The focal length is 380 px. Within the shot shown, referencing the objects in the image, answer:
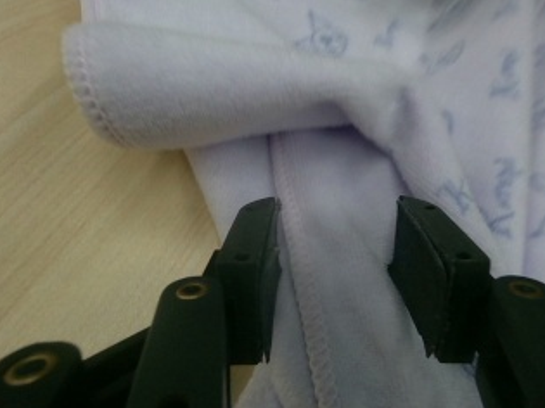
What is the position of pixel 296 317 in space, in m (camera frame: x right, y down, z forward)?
(0.006, 0.029, 0.094)

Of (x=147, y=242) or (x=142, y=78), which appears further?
(x=147, y=242)

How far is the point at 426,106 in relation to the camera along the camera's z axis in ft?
0.449

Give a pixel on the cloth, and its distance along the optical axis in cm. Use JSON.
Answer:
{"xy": [455, 92], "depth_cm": 16.4}

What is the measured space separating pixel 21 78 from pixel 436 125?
151 millimetres

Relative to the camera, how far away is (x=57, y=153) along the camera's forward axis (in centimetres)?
12.9

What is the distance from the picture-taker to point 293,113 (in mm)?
104

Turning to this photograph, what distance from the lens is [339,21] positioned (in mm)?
172

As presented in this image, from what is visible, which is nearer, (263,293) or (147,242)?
(263,293)

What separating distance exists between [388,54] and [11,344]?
0.174 meters

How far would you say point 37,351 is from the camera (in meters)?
0.059

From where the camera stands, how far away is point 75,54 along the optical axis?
0.083 meters

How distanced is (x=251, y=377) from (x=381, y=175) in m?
0.077

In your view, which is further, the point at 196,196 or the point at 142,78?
the point at 196,196

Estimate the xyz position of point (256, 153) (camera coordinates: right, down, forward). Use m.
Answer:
(-0.005, -0.016, 0.118)

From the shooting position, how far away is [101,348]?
105 millimetres

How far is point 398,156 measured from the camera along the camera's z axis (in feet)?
0.437

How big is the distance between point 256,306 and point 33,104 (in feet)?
0.379
